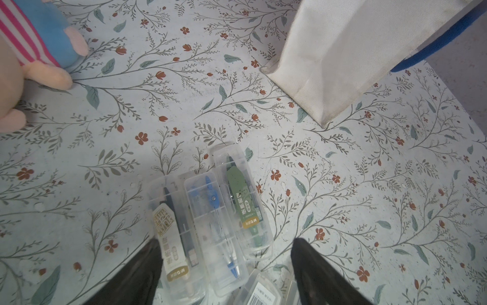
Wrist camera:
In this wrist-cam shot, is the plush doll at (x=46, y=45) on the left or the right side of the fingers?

left

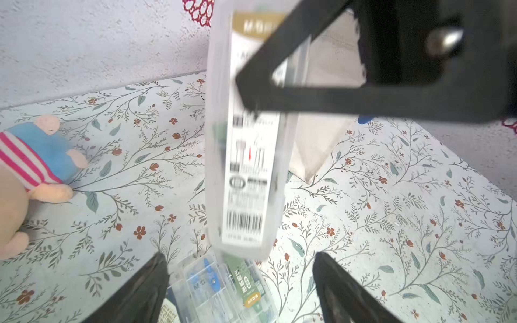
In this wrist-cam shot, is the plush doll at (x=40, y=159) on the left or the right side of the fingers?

left

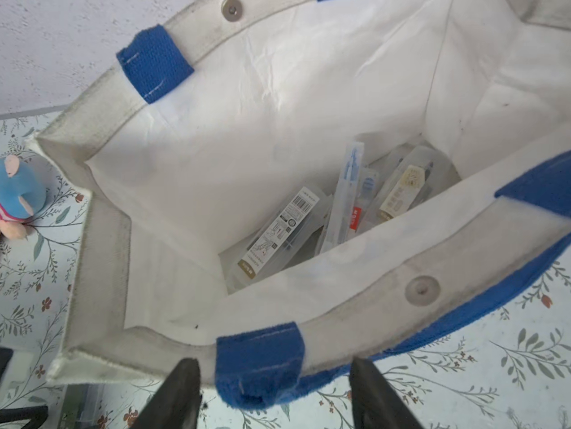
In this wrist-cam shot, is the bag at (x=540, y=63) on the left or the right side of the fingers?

right

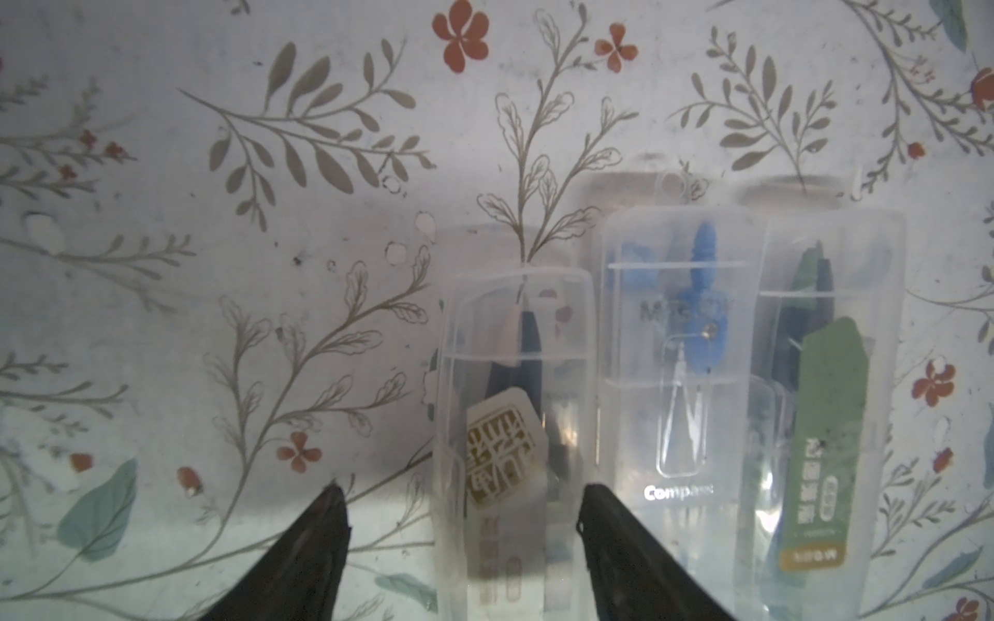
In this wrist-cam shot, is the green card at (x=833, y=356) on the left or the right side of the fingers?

right

